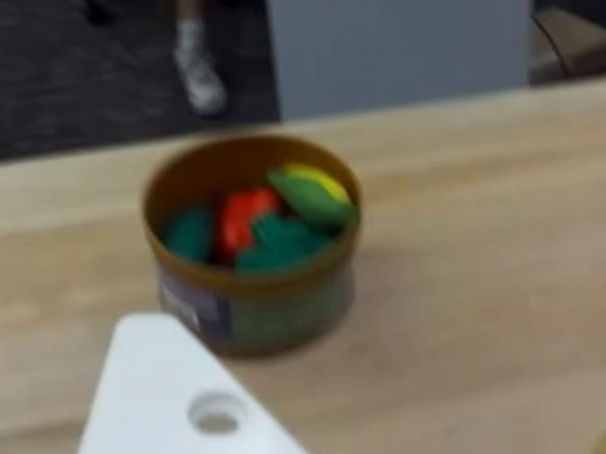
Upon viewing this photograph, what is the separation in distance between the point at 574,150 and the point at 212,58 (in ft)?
6.076

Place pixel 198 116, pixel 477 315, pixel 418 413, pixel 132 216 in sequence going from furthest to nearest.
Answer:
pixel 198 116 → pixel 132 216 → pixel 477 315 → pixel 418 413

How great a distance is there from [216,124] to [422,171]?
1.574m

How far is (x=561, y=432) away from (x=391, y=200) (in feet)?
0.727

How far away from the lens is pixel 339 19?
4.377 ft

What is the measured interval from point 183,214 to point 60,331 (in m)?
0.114

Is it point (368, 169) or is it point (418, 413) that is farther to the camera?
point (368, 169)

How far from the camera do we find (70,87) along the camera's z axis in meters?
2.254

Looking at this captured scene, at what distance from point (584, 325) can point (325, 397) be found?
19.0 cm

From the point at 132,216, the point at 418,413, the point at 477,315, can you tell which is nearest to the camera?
the point at 418,413

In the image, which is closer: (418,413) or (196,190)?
(418,413)

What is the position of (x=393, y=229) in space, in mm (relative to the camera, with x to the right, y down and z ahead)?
(70, 2, 576)

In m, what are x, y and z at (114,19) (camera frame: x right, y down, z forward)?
(-0.633, -0.695, 2.518)

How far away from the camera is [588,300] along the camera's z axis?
528mm

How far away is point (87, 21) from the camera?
2507 millimetres

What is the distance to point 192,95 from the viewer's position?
216.0 cm

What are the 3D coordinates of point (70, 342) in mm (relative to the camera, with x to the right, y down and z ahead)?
(-155, 77, 500)

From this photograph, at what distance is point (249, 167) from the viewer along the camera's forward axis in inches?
21.36

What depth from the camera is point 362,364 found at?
19.32 inches

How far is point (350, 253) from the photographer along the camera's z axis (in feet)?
1.589

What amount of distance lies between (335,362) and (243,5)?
225.0 centimetres

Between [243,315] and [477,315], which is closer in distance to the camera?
[243,315]

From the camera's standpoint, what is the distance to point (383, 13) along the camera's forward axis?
134.0 centimetres
